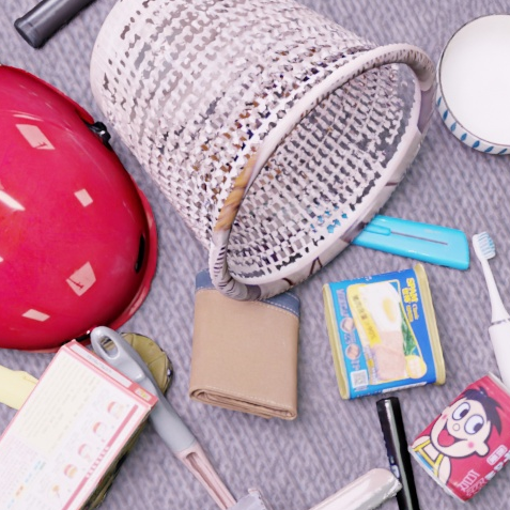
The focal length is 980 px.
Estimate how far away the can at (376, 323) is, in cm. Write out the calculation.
Opposite edges: (370, 275), (393, 391)
Real size ~ 9.8 cm
Size in pixels = sqrt((393 - 370)**2 + (391 - 275)**2) = 118 px
Distance from the camera = focal length * real size / size in pixels = 980 * 9.8 / 118 = 81.4 cm
